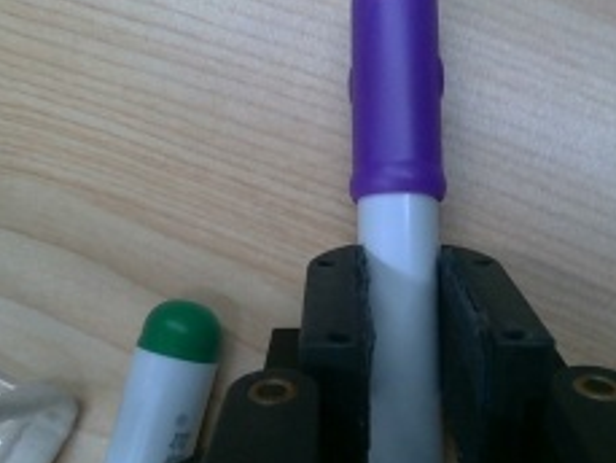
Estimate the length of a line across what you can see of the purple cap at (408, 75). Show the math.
Physical size ≈ 1.4 cm
Endpoints: (351, 77), (442, 75)
Apparent size = √((442 − 351)² + (77 − 75)²) = 91 px
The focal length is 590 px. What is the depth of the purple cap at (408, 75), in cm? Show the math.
Depth = focal length × physical size / apparent size = 590 × 1.4 / 91 = 9.1 cm
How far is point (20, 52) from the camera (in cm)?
13.0
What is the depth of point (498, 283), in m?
0.080
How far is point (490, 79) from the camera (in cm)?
11.7
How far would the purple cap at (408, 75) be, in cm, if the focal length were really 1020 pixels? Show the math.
Depth = focal length × physical size / apparent size = 1020 × 1.4 / 91 = 15.7 cm
